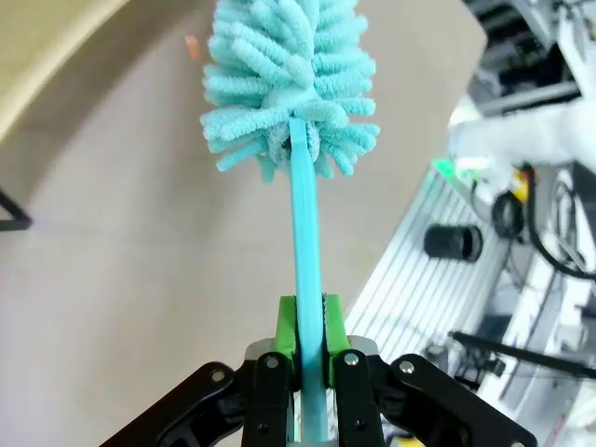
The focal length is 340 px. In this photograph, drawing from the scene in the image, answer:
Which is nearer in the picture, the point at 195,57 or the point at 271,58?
the point at 271,58

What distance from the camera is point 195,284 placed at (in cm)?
34.9

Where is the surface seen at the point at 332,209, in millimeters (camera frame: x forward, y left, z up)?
(420, -42, 24)

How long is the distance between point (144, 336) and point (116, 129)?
0.727 feet

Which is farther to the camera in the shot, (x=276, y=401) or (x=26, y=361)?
(x=26, y=361)

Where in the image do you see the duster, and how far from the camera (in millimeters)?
[288,83], 138 millimeters

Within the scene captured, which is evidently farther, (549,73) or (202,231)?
(549,73)

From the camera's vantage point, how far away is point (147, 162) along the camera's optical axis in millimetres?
325

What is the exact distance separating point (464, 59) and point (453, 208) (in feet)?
1.10

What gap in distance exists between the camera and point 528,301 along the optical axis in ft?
2.37

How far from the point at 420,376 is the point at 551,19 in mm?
2080

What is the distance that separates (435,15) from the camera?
51.4 cm

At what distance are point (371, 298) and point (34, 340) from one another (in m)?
0.55

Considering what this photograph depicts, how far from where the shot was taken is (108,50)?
298mm

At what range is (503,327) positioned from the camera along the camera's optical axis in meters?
0.72

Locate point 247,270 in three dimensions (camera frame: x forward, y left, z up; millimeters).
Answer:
(374, 58, -47)

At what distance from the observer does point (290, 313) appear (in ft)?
0.43

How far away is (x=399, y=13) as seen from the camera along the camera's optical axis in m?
0.47
